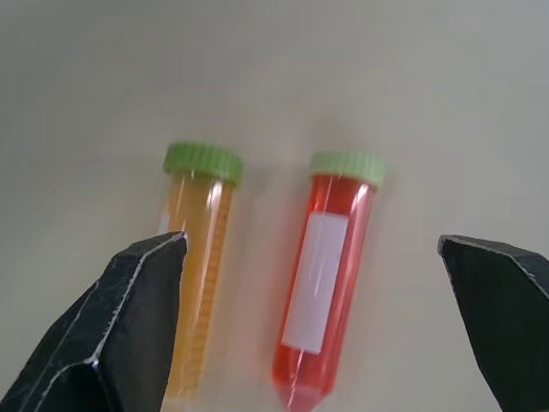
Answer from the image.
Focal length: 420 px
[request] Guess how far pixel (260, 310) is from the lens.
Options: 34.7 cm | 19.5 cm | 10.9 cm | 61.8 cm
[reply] 19.5 cm
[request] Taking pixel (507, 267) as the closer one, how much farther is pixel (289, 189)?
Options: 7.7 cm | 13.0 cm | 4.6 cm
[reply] 13.0 cm
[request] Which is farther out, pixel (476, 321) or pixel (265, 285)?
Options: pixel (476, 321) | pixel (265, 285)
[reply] pixel (265, 285)
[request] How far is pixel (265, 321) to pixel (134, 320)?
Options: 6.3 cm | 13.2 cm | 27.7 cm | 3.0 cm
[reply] 13.2 cm
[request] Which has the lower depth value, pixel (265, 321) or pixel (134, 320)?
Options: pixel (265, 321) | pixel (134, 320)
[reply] pixel (134, 320)
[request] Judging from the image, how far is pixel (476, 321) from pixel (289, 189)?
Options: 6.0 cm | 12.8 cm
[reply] 12.8 cm
